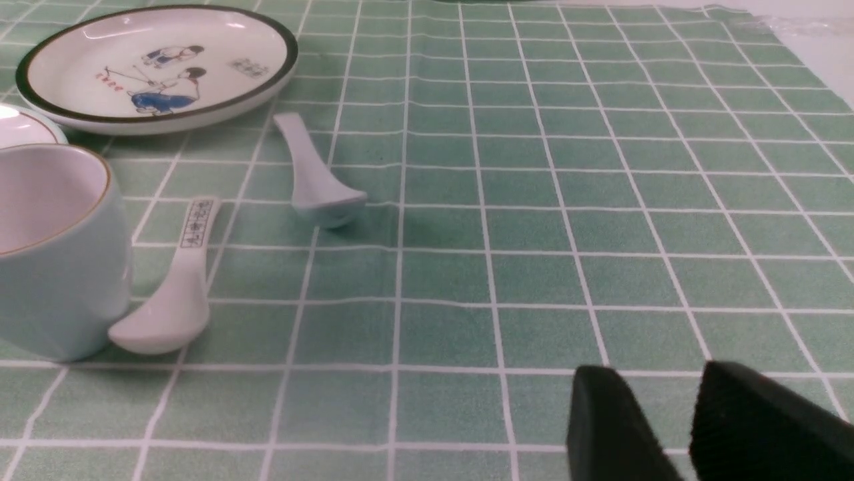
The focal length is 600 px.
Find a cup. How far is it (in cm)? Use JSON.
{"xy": [67, 254], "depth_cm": 22.5}
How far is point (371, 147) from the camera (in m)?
0.404
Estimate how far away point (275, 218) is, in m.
0.347
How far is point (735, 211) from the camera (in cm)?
36.7
